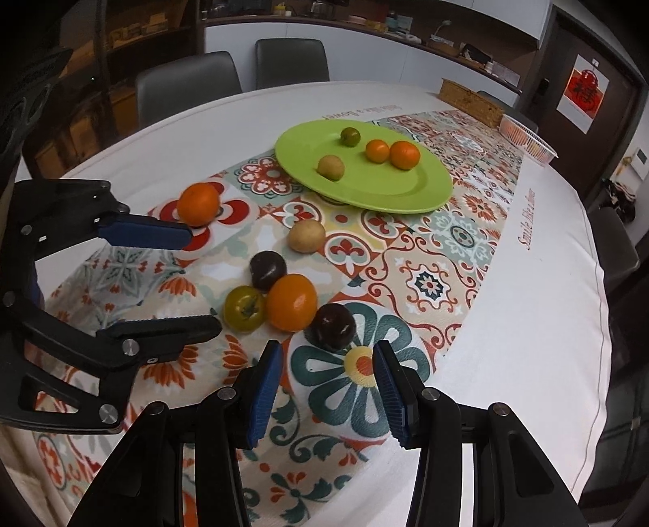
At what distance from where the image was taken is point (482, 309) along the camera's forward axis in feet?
0.64

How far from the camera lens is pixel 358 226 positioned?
227mm

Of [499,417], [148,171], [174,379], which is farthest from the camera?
[148,171]

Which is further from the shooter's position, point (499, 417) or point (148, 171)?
point (148, 171)

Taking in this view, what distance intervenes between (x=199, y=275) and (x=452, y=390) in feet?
0.69

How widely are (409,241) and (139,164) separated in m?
0.38

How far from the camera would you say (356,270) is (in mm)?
198

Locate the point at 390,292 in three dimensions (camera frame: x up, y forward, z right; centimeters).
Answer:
(-1.1, 19.1, 4.8)

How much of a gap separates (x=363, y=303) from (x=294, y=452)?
11.4 centimetres

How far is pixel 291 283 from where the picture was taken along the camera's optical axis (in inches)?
6.05

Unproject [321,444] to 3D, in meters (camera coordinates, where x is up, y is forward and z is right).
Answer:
(-0.098, 0.125, -0.004)

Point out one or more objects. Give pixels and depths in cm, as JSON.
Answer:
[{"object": "yellow-green fruit", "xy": [244, 309], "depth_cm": 14.5}, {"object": "white tablecloth", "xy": [527, 324], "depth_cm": 19.3}, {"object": "green plate", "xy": [410, 191], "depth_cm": 26.1}]

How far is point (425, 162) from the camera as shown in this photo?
295 mm

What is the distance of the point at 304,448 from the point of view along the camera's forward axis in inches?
4.82

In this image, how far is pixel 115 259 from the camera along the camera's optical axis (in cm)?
17.1

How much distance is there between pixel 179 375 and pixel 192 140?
1.113 ft

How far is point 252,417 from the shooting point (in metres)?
0.07

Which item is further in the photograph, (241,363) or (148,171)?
(148,171)
